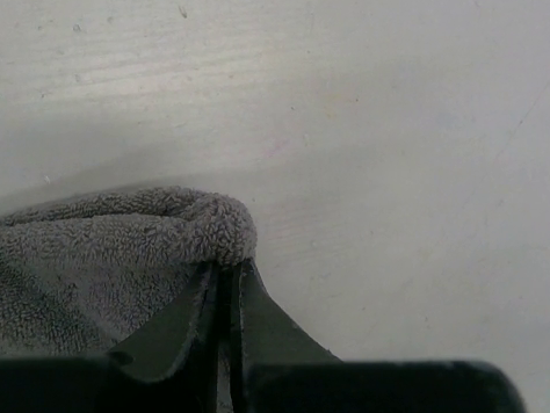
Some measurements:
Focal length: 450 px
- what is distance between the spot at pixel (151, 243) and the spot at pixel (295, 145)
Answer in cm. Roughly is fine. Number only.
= 9
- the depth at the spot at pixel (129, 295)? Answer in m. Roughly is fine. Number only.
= 0.16
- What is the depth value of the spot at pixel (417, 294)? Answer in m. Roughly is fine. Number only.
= 0.26
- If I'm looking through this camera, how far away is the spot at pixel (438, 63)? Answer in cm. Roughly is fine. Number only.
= 24
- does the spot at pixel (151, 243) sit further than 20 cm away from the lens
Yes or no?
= no
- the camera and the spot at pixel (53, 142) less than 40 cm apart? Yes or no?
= yes
